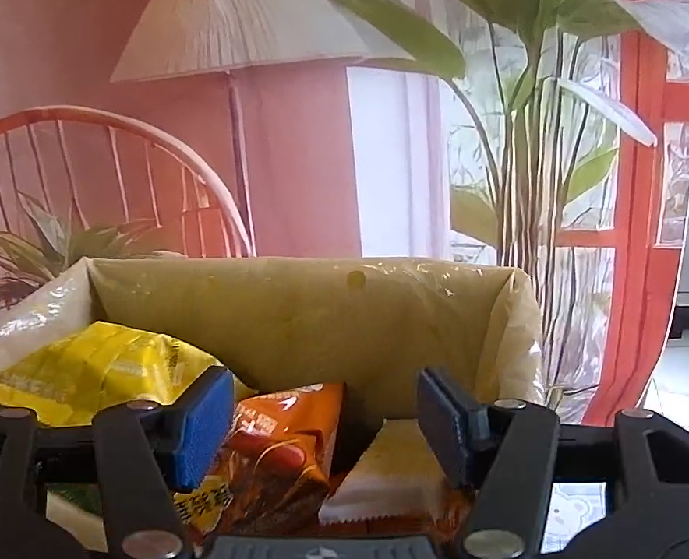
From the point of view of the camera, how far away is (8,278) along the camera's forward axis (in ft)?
1.923

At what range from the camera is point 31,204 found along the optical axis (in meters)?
0.547

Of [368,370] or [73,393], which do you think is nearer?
[73,393]

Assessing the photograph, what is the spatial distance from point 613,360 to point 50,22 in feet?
2.373

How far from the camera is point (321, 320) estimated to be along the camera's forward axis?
0.340m

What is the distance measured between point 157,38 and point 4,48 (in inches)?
6.50

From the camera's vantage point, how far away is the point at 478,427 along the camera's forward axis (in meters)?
0.095

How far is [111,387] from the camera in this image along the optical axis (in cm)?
27.4

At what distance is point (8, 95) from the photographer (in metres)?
0.492

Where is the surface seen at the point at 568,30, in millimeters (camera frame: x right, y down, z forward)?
(216, -232, 488)

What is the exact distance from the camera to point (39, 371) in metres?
0.284

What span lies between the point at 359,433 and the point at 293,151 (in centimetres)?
29.4

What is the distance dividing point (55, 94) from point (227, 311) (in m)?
0.320

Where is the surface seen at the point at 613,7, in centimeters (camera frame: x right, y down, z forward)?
(26.7, -26.0, 48.0)

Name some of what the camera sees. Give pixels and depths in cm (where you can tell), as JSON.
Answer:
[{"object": "pale cracker pack", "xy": [389, 464]}, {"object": "patterned tablecloth", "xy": [584, 502]}, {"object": "yellow bag", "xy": [93, 368], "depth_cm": 28.1}, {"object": "orange snack pack", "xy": [280, 448], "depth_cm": 26.3}]

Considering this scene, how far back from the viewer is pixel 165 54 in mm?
488

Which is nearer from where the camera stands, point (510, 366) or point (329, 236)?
point (510, 366)

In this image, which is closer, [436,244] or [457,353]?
[457,353]
